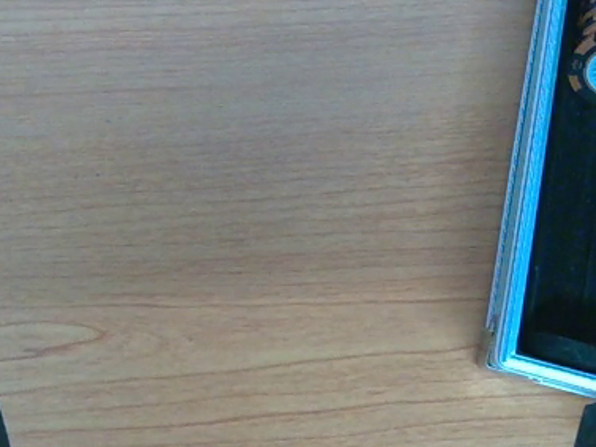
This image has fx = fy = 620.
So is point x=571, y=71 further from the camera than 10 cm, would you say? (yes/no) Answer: Yes.
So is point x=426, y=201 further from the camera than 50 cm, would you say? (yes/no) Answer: No.
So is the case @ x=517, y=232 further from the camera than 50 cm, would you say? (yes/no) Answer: No.
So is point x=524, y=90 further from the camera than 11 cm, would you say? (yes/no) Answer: Yes.
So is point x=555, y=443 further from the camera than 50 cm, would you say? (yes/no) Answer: No.
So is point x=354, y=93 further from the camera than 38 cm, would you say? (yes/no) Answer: No.
